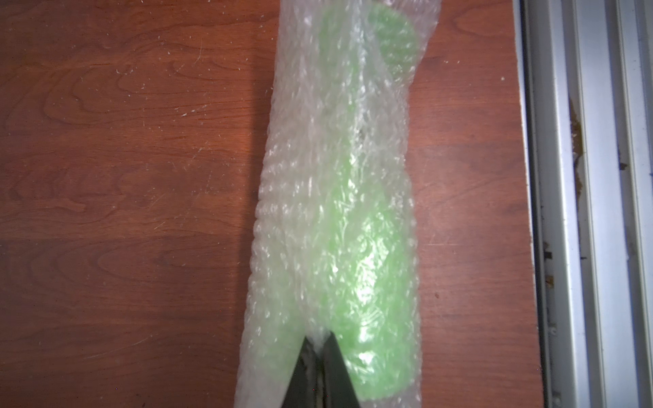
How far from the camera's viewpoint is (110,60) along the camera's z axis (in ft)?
0.662

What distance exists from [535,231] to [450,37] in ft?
0.506

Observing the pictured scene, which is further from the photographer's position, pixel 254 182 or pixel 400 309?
pixel 254 182

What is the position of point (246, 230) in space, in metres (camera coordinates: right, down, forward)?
(-0.060, 0.016, 0.179)

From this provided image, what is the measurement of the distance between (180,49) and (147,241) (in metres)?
0.155

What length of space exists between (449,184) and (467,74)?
0.081 meters

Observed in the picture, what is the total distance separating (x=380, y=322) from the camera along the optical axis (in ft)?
0.296

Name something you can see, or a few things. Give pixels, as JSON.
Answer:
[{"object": "lime green wine glass", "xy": [371, 265]}]

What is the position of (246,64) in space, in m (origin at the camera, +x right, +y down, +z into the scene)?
(-0.063, -0.112, 0.189)

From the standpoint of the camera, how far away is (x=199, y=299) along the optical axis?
179 mm

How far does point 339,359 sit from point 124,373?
0.210 metres

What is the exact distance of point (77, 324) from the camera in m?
0.188

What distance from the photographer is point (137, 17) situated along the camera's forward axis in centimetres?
20.2

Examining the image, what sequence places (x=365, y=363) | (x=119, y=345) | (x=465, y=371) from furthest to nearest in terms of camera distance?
(x=119, y=345)
(x=465, y=371)
(x=365, y=363)

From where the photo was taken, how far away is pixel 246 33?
0.191 m

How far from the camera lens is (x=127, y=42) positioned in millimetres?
201

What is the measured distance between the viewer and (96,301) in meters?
0.188

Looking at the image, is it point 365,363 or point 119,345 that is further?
point 119,345
